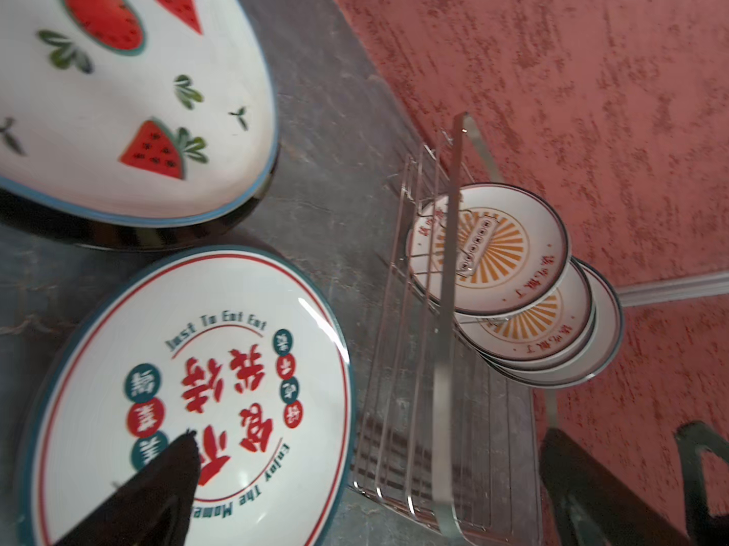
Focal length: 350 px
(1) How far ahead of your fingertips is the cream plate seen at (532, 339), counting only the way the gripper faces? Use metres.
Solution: 0.282 m
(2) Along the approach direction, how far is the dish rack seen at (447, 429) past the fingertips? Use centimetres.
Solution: 8.4 cm
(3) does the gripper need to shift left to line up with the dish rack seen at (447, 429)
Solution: nope
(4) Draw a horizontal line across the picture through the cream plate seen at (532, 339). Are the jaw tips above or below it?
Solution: below
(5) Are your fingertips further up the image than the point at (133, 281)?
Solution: nope
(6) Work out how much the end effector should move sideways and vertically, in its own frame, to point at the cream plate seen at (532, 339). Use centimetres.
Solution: right by 21.1 cm, down by 20.0 cm
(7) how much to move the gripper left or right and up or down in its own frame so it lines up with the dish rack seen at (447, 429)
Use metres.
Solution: right by 0.050 m, down by 0.100 m
